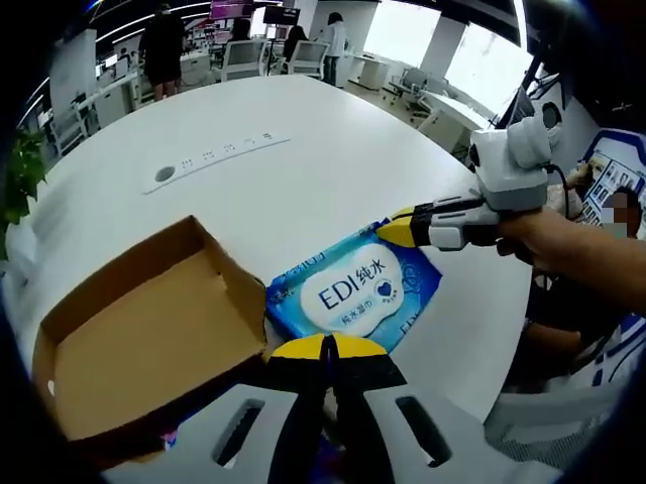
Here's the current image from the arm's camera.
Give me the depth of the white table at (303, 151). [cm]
Roughly 36.9cm.
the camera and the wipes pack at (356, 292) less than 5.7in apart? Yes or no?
no
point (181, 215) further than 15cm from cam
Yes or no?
yes
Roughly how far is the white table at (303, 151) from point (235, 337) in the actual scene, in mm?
Roughly 342mm.
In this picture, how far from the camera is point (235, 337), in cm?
That's 10.9cm.
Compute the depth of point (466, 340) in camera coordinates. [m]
Approximately 0.217m.
